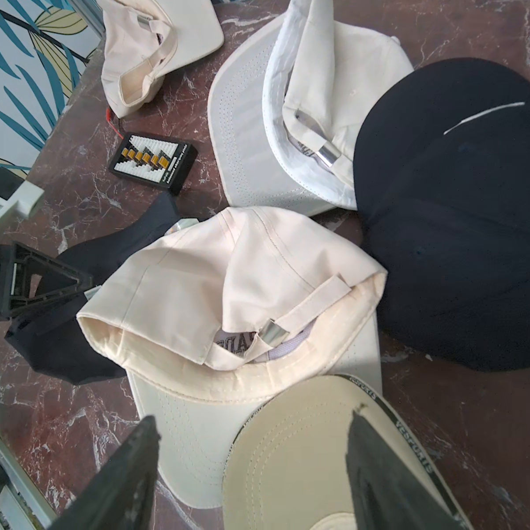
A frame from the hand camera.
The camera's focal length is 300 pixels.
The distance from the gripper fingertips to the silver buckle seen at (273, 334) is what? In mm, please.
119 mm

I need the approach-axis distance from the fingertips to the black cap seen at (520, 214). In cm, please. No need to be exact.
8 cm

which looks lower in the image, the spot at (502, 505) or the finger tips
the spot at (502, 505)

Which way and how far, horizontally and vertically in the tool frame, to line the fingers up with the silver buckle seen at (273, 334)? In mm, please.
right: 15 mm; down: 51 mm

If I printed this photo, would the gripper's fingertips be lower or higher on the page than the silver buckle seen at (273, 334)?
lower

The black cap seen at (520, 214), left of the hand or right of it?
right

